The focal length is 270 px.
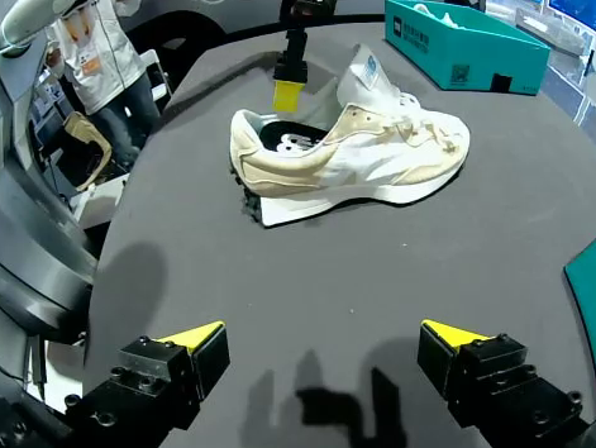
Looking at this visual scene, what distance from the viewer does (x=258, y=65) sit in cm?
61.6

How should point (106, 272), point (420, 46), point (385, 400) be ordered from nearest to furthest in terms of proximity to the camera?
point (385, 400)
point (106, 272)
point (420, 46)

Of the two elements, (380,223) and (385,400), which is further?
(380,223)

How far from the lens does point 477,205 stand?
0.269 meters

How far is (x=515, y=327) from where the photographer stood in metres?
0.181

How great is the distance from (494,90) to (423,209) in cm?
40.8

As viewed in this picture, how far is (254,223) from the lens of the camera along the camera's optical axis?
311mm

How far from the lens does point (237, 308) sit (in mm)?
254

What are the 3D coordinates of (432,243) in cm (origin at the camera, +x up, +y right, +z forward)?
(-2.0, 13.9, 25.4)

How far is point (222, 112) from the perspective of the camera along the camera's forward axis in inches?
19.28

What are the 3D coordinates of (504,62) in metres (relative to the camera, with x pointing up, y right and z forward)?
(0.337, 0.407, 0.349)

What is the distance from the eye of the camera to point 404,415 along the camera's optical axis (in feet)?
0.548

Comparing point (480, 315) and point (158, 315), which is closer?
point (480, 315)

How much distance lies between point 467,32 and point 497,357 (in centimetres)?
52.3

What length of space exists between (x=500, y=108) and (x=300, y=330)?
52.9 cm

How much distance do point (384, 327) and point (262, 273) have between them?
13.1cm

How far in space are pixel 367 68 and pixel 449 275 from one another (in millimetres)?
209

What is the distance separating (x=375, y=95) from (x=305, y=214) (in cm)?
14.5

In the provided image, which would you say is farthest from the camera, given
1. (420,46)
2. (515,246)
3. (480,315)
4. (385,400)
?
(420,46)

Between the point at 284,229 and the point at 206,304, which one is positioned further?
the point at 284,229

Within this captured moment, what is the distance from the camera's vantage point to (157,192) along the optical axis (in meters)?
0.382

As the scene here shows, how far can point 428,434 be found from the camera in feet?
0.495

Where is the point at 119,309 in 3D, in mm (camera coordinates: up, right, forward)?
(-105, -229, 274)
